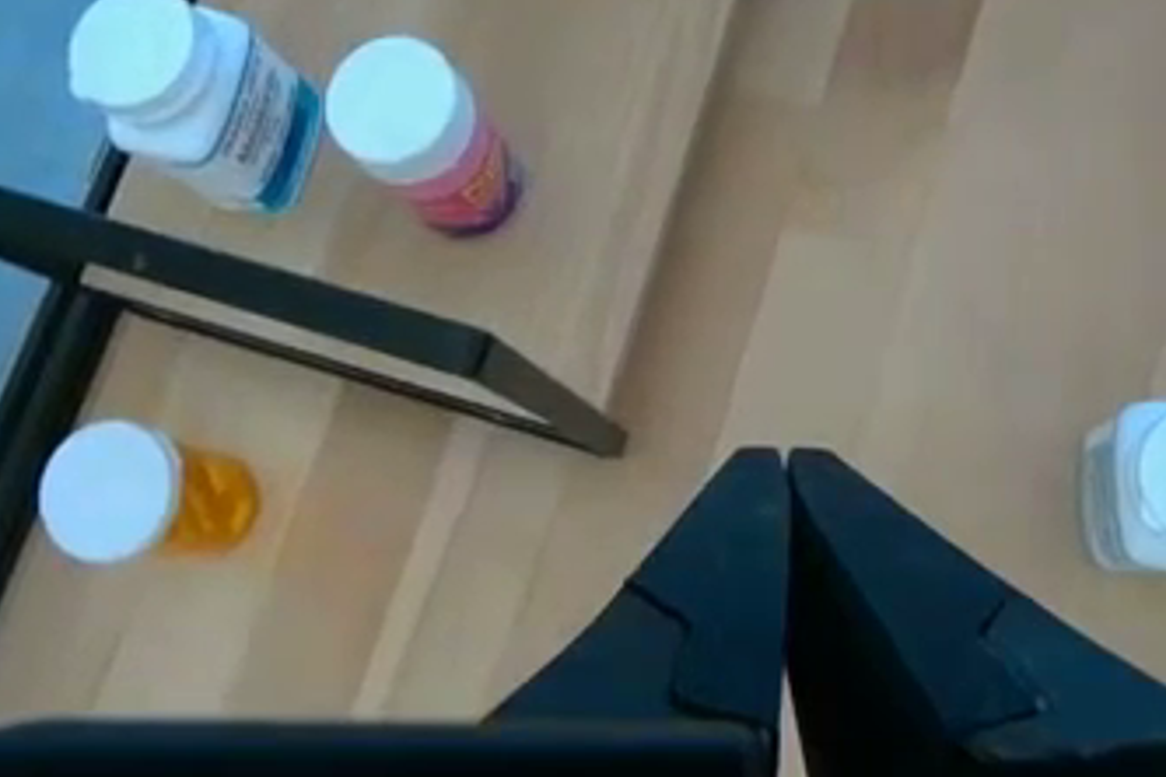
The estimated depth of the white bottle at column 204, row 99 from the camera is 33.2 cm.
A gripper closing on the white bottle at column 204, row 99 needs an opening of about 4.9 cm.
